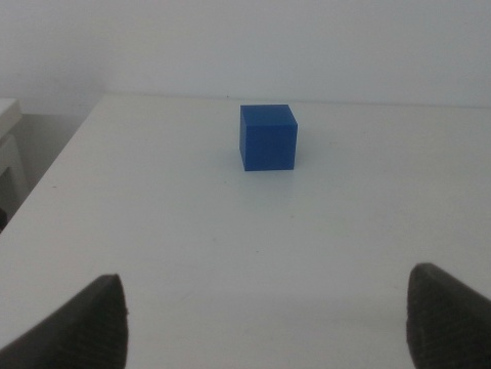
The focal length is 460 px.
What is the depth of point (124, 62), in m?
0.61
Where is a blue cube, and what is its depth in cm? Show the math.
Pixel: (268, 123)
Endpoints: (268, 105), (268, 169)
Span in the image = 169 - 105 = 64 px
Physical span: about 6.8 cm
Depth = focal length * physical span / span in the image = 460 * 6.8 / 64 = 48.9 cm
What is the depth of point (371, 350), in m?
0.29
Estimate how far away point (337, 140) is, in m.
0.54
